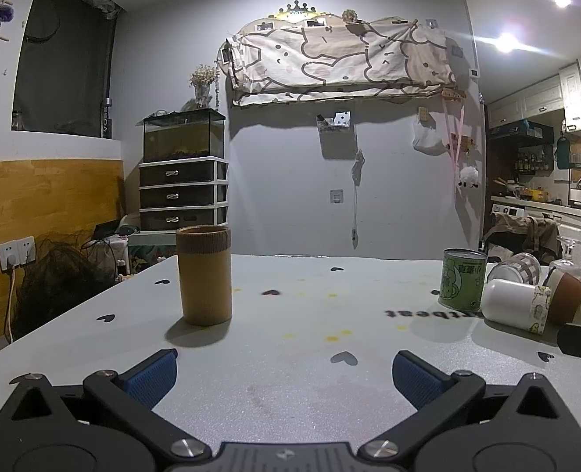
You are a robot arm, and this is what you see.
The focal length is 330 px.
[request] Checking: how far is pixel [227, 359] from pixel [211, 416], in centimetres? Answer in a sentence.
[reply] The Euclidean distance from pixel [227, 359] to pixel [211, 416] measures 9 cm.
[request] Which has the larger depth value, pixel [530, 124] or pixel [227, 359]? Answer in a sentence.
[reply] Between pixel [227, 359] and pixel [530, 124], the one that lies farther from the camera is pixel [530, 124].
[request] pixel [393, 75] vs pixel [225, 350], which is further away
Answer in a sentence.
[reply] Between pixel [225, 350] and pixel [393, 75], the one that lies farther from the camera is pixel [393, 75].
